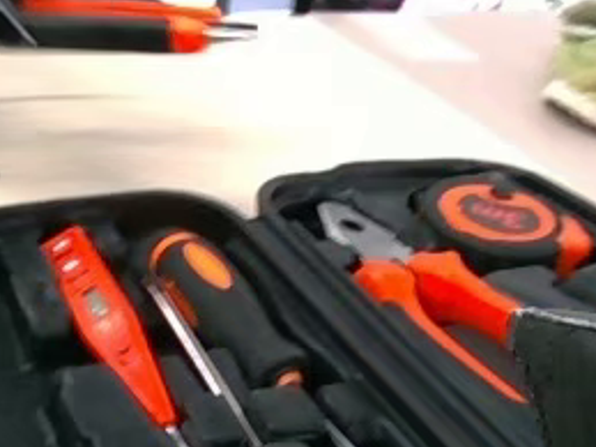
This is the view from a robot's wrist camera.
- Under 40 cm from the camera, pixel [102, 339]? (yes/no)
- yes
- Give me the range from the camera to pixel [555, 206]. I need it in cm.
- approx. 39.0 cm
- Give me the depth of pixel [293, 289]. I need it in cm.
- approx. 30.5 cm
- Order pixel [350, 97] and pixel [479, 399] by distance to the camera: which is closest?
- pixel [479, 399]
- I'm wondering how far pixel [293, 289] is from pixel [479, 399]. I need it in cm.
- approx. 7.5 cm
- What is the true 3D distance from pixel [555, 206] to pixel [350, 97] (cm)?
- approx. 21.1 cm
